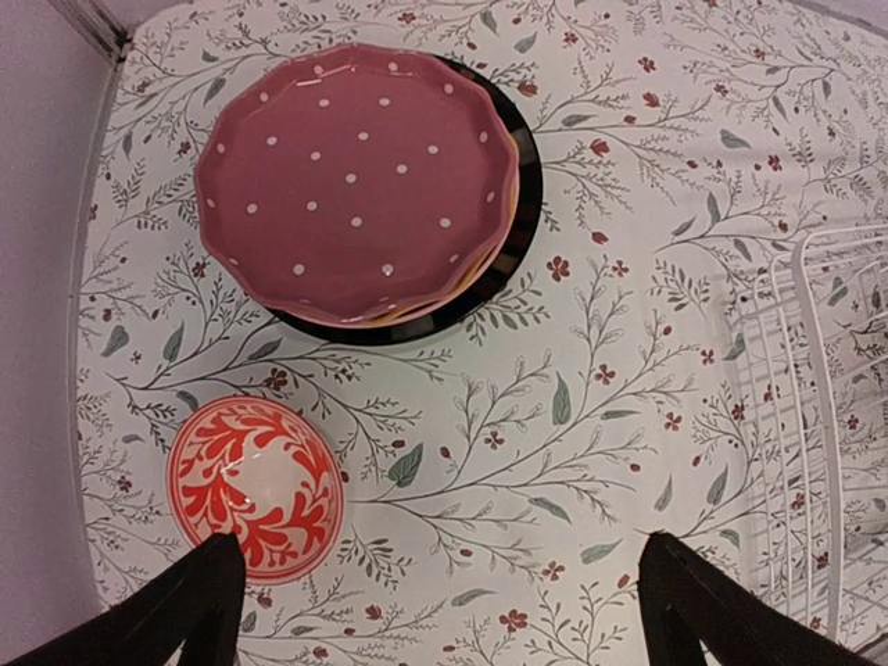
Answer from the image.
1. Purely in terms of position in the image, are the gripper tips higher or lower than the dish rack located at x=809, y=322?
lower
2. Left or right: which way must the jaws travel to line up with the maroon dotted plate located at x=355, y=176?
left
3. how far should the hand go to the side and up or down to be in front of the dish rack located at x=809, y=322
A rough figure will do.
right by 195 mm, up by 4 mm
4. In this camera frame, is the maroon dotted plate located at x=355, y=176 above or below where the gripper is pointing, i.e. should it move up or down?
up
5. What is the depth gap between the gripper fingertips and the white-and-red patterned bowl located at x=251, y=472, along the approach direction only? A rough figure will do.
156 mm
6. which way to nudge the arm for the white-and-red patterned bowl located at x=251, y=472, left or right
left
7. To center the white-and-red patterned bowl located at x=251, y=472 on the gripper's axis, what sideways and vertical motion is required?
left by 126 mm, down by 125 mm
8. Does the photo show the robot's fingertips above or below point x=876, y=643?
above
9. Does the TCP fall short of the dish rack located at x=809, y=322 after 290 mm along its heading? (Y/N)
N
